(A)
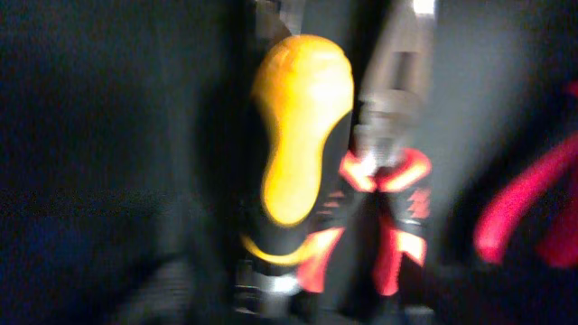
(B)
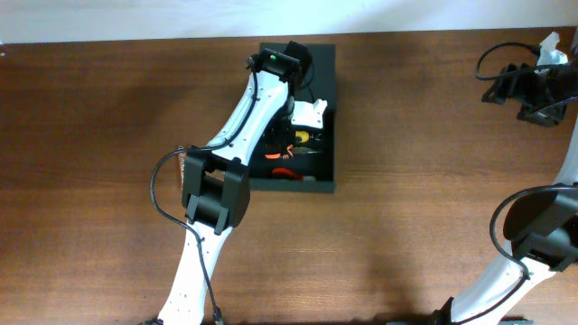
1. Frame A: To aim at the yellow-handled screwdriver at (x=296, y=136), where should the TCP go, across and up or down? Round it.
0 centimeters right / 4 centimeters up
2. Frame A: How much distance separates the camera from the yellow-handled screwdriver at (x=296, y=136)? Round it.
Around 8 centimeters
